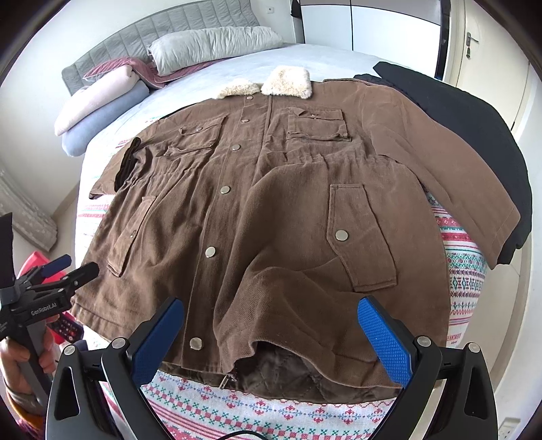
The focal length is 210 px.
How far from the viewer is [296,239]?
0.246m

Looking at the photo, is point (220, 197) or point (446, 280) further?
point (220, 197)

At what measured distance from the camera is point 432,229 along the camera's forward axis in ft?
0.647

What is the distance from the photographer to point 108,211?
0.329 meters

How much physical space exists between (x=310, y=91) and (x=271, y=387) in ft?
1.902

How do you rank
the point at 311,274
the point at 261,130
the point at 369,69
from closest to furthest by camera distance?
the point at 311,274 < the point at 261,130 < the point at 369,69

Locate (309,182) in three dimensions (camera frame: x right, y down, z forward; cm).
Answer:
(5.4, -7.6, 28.3)

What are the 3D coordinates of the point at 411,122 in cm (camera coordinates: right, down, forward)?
(27.2, -22.2, 29.2)

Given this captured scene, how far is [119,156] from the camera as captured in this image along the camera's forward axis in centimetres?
42.6

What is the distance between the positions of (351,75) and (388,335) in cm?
88.8

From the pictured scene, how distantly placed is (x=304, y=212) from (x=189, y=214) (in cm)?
16.6

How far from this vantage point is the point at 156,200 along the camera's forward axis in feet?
1.028

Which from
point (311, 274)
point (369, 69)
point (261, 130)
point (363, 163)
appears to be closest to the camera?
point (311, 274)

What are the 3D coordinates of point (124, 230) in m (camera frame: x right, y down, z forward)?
(-0.258, -0.012, 0.302)

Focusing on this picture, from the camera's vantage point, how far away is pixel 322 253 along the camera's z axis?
22.9cm

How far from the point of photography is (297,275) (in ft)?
0.603

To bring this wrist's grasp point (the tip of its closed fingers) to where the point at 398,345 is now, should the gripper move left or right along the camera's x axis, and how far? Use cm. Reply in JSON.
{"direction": "right", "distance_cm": 4.9}

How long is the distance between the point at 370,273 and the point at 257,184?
0.580 ft

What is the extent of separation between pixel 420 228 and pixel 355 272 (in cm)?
10.3

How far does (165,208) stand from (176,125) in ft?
1.050

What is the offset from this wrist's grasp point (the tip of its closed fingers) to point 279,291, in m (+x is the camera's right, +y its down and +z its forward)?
(0.005, 0.004, 0.025)

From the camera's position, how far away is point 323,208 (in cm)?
26.0

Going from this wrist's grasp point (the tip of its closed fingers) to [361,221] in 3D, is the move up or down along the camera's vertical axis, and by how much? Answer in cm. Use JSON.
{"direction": "up", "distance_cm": 5.5}

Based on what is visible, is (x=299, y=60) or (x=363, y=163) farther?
(x=299, y=60)

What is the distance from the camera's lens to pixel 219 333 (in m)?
0.156

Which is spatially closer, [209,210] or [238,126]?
[209,210]

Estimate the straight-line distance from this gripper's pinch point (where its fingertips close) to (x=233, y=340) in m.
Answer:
0.050
